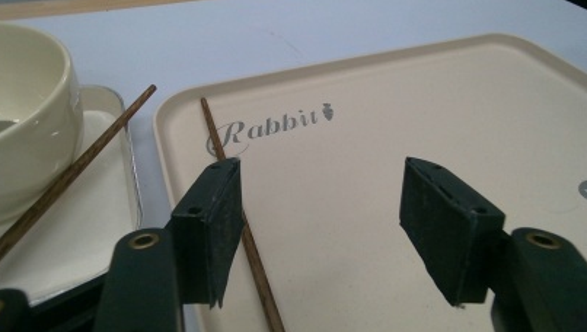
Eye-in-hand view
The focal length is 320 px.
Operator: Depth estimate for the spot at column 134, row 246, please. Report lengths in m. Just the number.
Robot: 0.07
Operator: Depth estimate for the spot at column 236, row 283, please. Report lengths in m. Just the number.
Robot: 0.15
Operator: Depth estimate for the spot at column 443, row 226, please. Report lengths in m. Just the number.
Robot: 0.08
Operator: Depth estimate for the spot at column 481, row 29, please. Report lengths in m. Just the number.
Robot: 0.37
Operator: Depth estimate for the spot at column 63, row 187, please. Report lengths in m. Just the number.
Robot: 0.16
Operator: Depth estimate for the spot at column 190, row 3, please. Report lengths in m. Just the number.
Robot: 0.35
